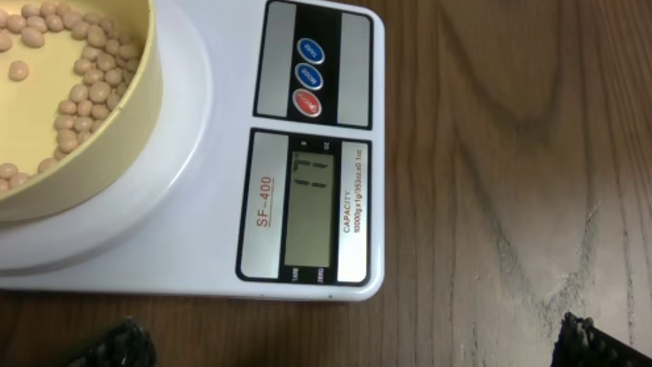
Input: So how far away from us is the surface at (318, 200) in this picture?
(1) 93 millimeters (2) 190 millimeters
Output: 2
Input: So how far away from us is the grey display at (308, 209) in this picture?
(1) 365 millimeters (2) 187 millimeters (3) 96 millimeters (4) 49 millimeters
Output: 2
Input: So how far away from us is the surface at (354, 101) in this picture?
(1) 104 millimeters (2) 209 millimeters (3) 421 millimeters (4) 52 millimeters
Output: 2
